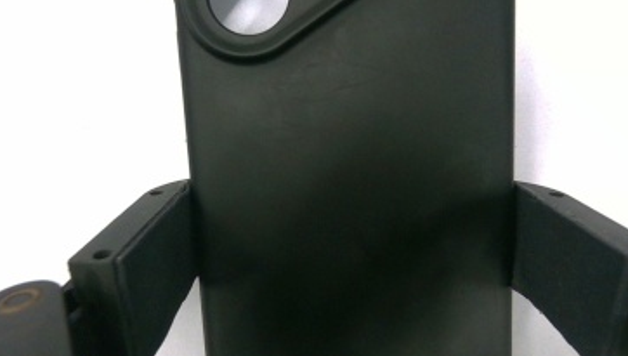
Prompt: What's the distance to the flat black rubbery phone case near (346, 181) from the camera position, in metres? Digits only.
Response: 0.079

Prompt: What's the distance to point (47, 131) from the camera position, in metres? Digits only.
Response: 0.101

Prompt: What's the distance to point (92, 204) from the camera position, in metres? Digits only.
Response: 0.104

Prompt: What's the distance to point (130, 301) from the camera position, in metres? Digits only.
Response: 0.062

Prompt: What's the distance to point (439, 139) from the camera position, in metres? Digits only.
Response: 0.078

Prompt: What's the distance to point (602, 141) from the camera position, in metres? Digits only.
Response: 0.099

Prompt: Depth reading at point (495, 245), in metres? Digits only.
Response: 0.081

Prompt: Tell me the distance between the flat black rubbery phone case near (346, 181) and point (92, 204). Measure in metres. Digits only.
Response: 0.072

